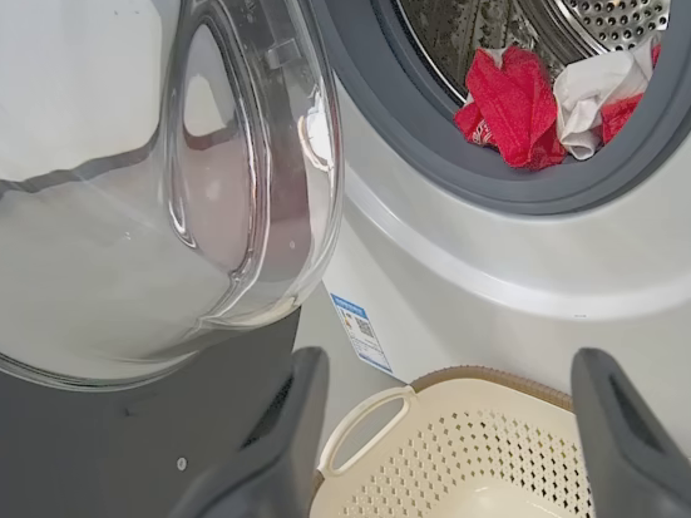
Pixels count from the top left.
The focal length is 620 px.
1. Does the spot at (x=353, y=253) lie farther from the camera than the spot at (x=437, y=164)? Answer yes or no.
yes
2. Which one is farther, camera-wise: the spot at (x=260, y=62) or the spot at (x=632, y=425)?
the spot at (x=260, y=62)
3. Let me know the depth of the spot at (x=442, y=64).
56.7 cm
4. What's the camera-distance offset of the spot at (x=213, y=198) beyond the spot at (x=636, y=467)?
25.2 cm
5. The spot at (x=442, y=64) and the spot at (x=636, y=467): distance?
53.6 cm
